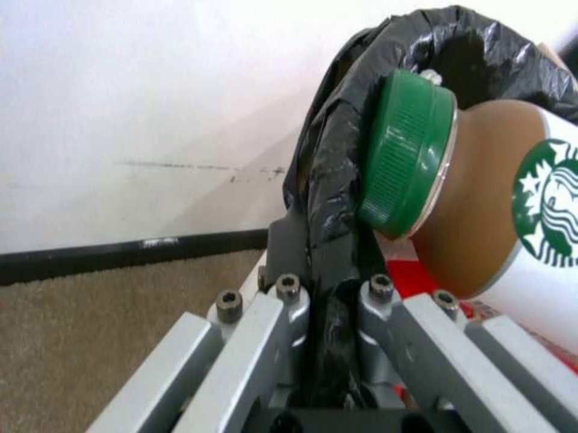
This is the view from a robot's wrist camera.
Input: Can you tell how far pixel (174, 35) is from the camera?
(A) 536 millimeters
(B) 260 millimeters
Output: B
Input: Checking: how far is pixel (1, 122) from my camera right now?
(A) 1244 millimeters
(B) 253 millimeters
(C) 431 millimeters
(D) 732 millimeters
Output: B
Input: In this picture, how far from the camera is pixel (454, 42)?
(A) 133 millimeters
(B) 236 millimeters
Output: A
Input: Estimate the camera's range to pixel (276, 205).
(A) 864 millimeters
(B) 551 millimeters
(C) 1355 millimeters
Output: B
